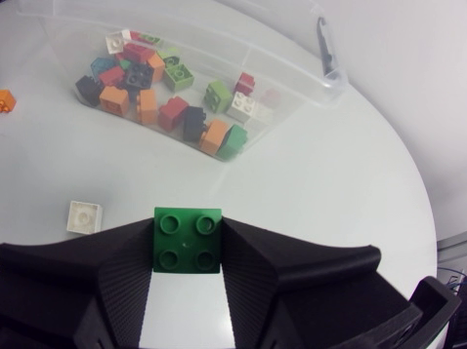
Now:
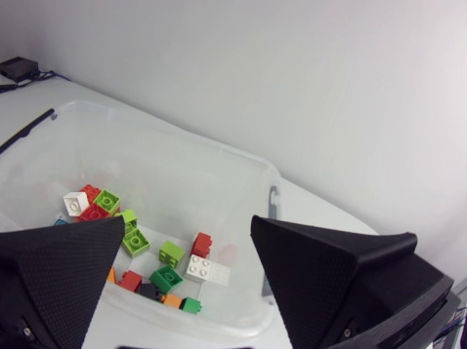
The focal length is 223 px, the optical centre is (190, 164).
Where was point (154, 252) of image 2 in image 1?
[198, 89]
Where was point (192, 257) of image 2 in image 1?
[237, 94]
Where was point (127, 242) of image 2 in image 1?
[170, 73]
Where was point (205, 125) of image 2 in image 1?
out of view
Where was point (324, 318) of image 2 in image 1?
on the gripper
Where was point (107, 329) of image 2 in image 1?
[144, 165]
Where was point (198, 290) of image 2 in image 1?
[243, 124]
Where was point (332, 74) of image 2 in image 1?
out of view
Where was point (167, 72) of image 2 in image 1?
out of view
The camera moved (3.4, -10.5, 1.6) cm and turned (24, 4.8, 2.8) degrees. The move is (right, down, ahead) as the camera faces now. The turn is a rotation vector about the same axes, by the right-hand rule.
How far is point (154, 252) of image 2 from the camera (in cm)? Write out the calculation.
Match in image 1: (198, 89)
Lens distortion: too large to triangulate
Depth ≈ 31.4 cm
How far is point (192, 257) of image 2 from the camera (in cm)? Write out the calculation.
Match in image 1: (237, 94)
Lens distortion: too large to triangulate
Depth ≈ 29.7 cm
